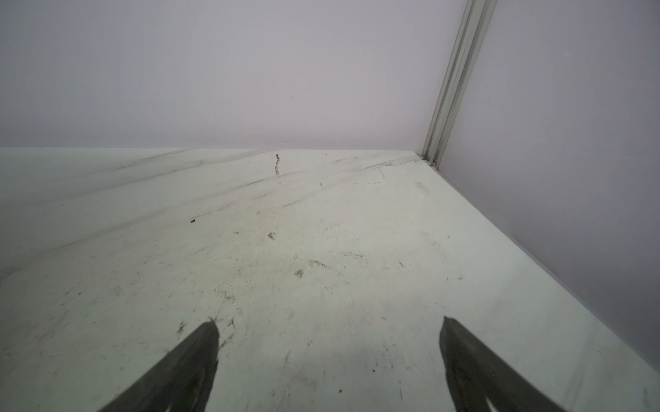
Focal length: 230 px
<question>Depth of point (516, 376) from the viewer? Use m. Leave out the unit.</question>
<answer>0.064</answer>
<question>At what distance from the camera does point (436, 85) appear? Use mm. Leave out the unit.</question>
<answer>452</answer>
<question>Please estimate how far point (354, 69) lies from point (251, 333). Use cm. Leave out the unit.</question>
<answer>40.5</answer>
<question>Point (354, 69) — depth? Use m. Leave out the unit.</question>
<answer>0.411</answer>
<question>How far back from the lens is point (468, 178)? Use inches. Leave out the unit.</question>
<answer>17.2</answer>
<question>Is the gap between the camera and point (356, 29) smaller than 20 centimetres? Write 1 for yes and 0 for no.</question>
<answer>0</answer>
